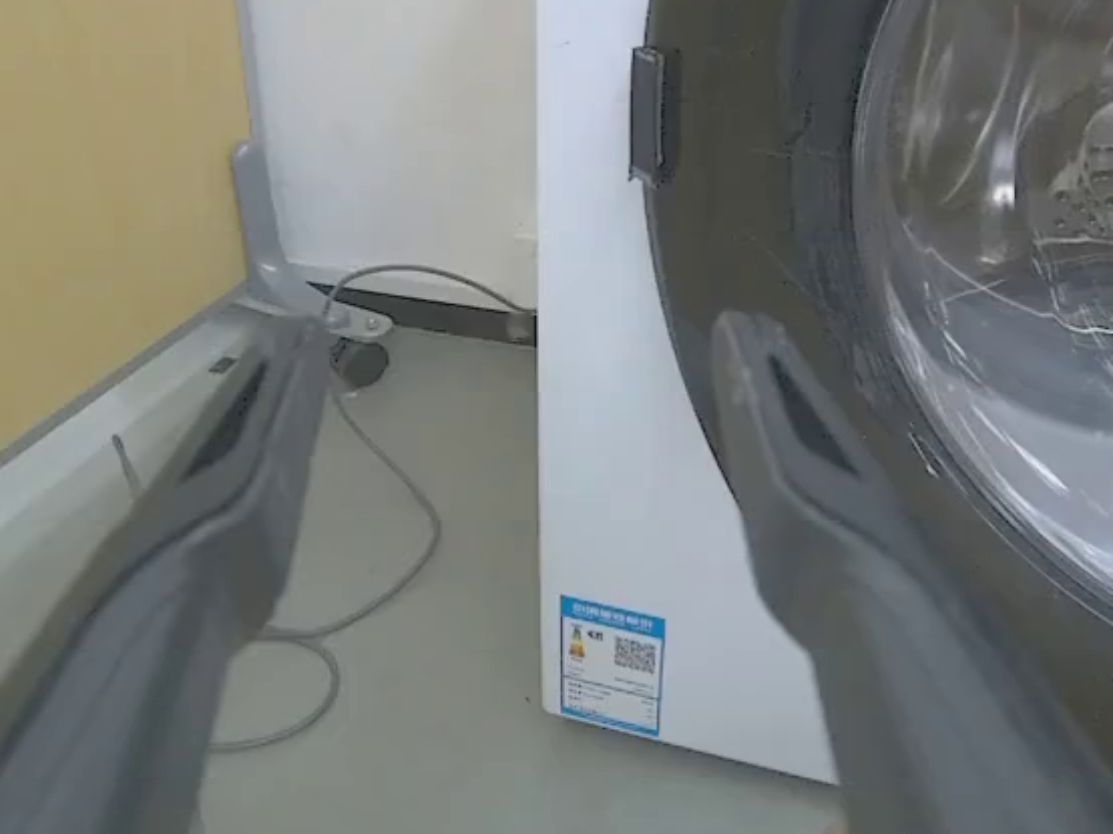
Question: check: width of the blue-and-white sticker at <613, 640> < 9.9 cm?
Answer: yep

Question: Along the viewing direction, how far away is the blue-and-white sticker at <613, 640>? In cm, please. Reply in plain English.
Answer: Estimated at 62.7 cm.

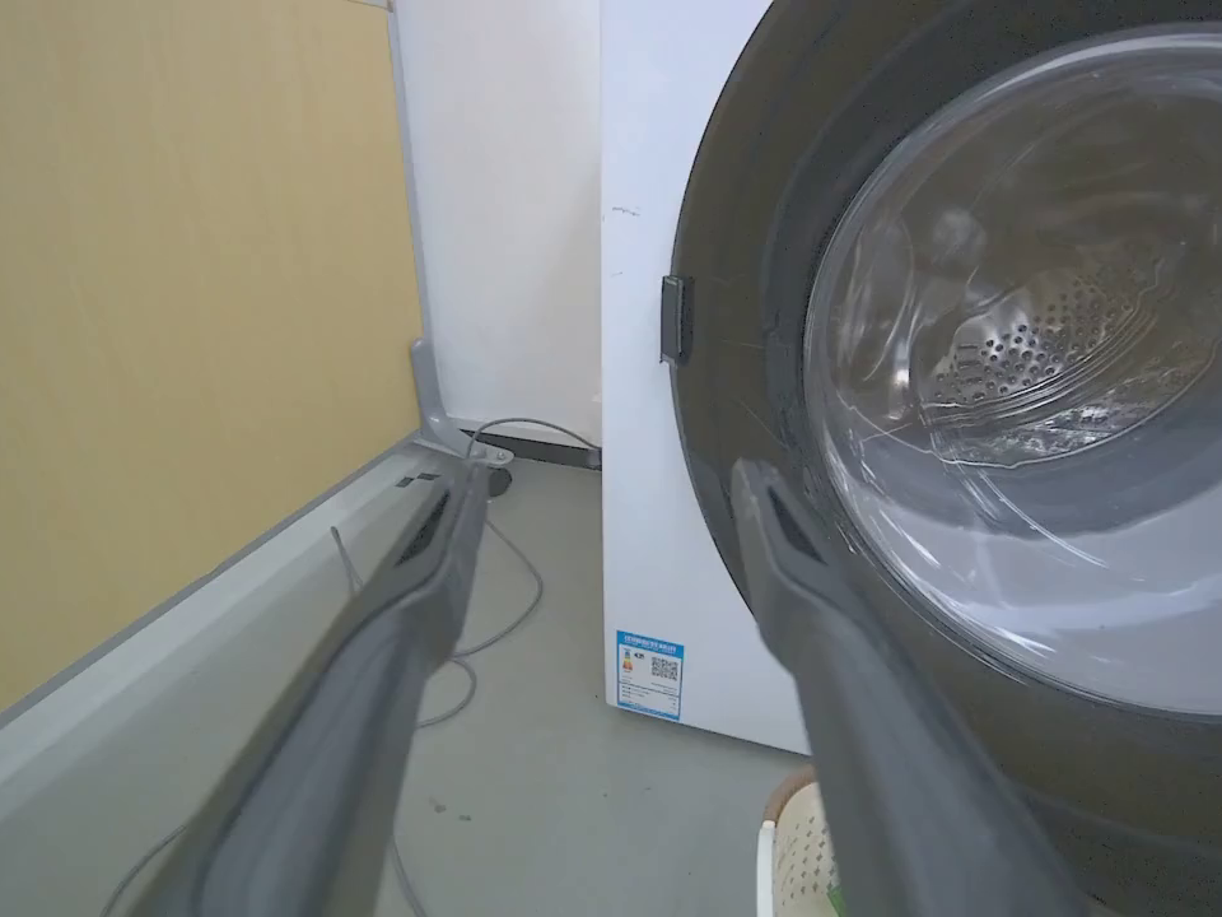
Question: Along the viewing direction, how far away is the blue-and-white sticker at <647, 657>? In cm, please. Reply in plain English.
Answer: Estimated at 62.2 cm.

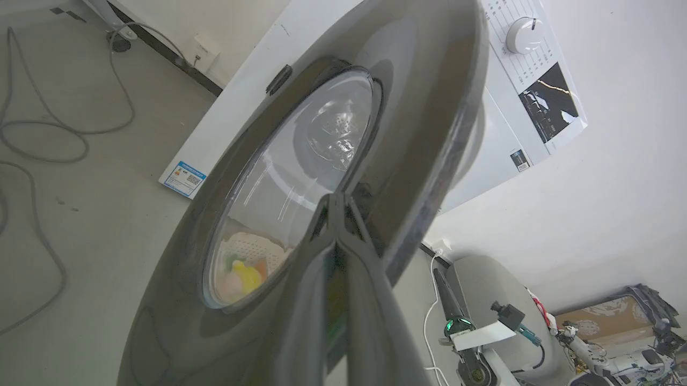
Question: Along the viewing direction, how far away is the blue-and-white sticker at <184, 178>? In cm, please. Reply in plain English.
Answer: Estimated at 67.6 cm.

